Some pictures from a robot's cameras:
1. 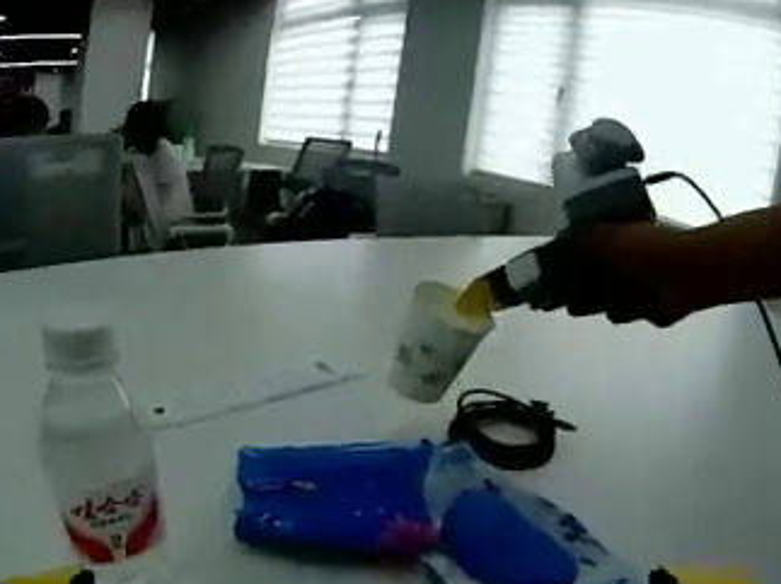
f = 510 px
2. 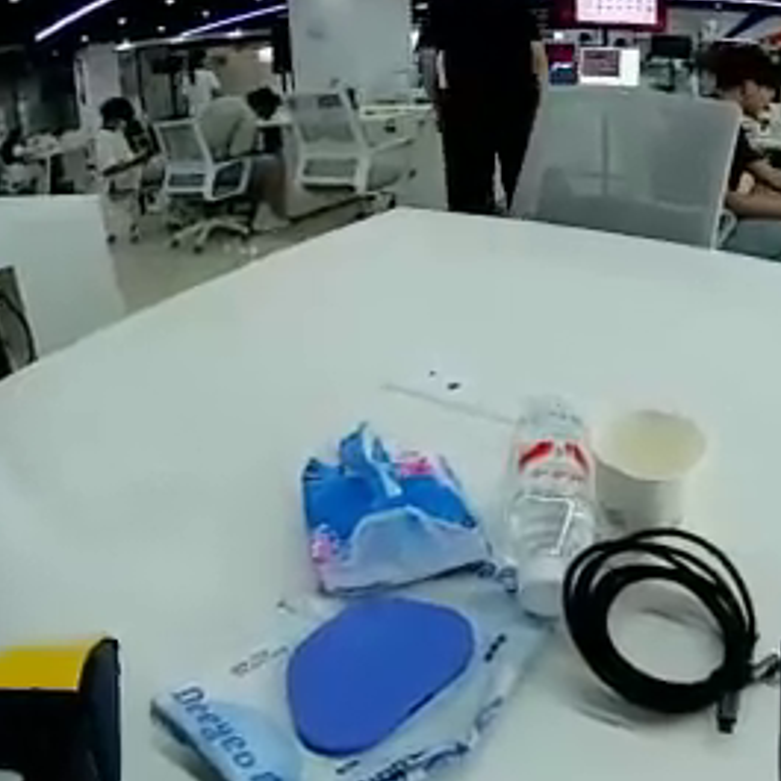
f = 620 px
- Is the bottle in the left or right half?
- Right
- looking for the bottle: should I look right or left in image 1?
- Left
